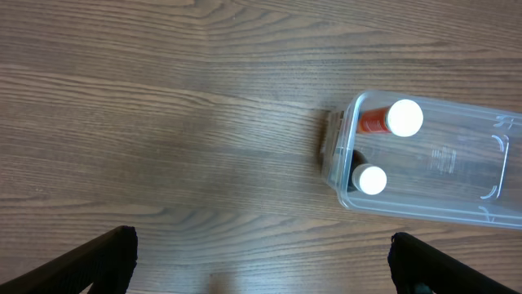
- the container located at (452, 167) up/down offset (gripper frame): Down by 0.13 metres.
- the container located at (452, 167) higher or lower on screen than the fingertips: Higher.
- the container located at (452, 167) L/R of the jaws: Right.
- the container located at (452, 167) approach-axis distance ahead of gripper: 0.28 metres.
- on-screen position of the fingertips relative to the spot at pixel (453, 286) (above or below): Above.
